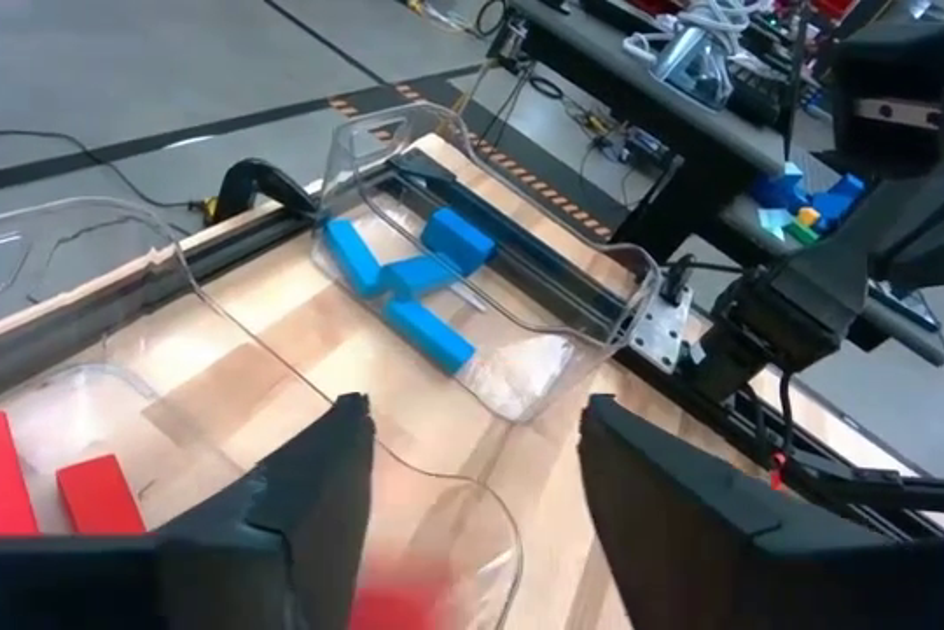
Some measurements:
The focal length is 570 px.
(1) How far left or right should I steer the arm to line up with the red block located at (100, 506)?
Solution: left: 15.8 cm
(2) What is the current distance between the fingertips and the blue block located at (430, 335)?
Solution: approximately 31.8 cm
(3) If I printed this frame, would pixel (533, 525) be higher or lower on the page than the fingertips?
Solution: lower
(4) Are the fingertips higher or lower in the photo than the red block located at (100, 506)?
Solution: higher
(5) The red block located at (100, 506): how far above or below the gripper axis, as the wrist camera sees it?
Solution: down: 11.0 cm
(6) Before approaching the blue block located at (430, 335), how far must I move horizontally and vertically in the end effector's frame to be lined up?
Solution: left: 0.8 cm / down: 10.1 cm
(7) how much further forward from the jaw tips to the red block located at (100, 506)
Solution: approximately 11.3 cm
